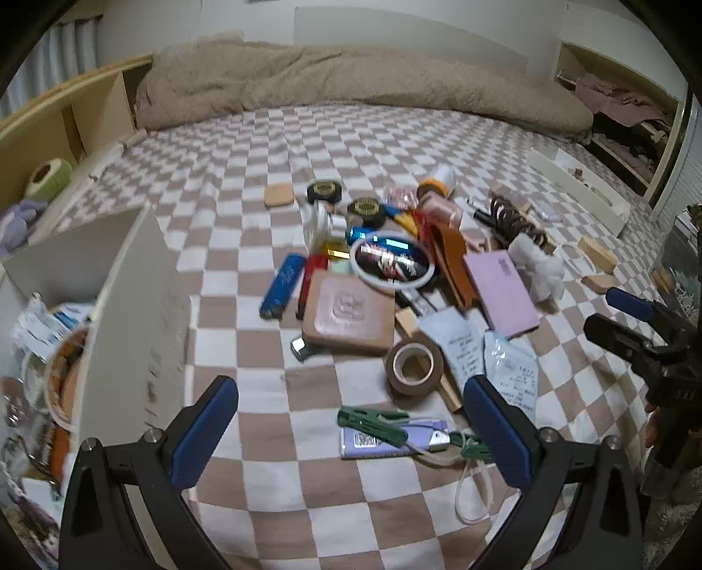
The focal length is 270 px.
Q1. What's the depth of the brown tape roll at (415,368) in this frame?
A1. around 0.190 metres

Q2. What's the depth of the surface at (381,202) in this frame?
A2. around 0.331 metres

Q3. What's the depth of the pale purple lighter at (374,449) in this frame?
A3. around 0.162 metres

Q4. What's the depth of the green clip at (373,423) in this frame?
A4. around 0.167 metres

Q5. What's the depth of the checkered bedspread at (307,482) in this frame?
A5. around 0.150 metres

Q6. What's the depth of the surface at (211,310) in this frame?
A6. around 0.235 metres

